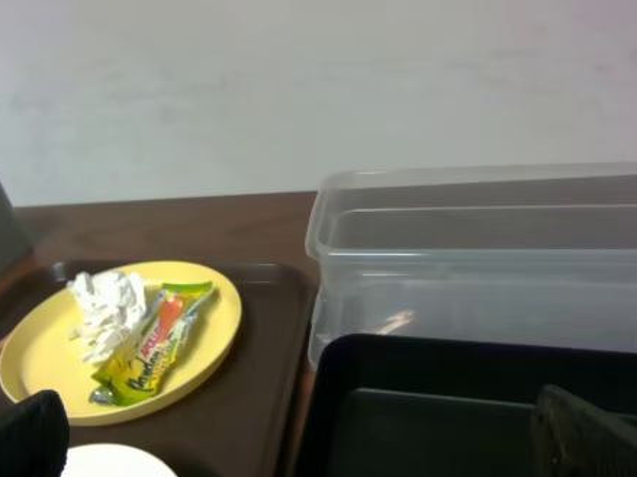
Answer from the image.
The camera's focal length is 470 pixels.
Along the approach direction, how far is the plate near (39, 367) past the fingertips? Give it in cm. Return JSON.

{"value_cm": 21.7}

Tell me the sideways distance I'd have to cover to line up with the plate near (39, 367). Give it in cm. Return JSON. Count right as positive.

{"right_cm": -19.1}

